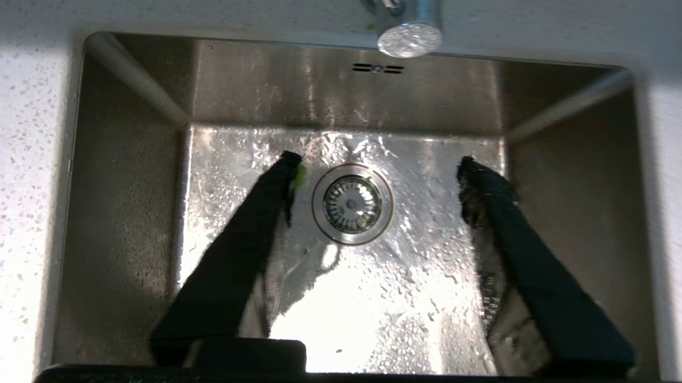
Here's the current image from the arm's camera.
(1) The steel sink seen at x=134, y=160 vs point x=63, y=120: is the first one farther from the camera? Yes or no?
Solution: Yes
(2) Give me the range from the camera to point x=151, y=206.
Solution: ~39.7 centimetres
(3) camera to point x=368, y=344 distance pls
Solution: ~47.4 centimetres
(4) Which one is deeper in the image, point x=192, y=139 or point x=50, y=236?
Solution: Point x=192, y=139
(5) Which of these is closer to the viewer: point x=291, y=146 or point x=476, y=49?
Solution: Point x=476, y=49
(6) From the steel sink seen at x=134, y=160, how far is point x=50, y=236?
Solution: ~12.4 centimetres
